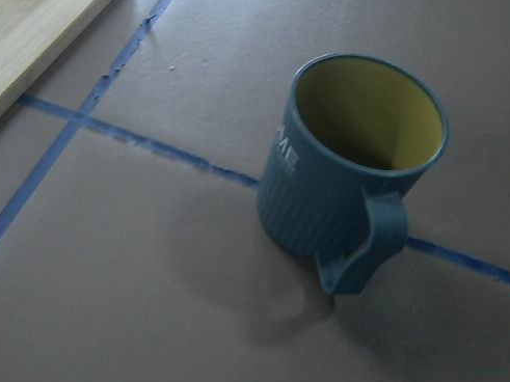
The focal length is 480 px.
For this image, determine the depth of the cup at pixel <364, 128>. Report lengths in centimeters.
29.9 centimeters

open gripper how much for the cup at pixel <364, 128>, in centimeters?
7.1 centimeters

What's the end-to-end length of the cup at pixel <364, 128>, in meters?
0.120 meters

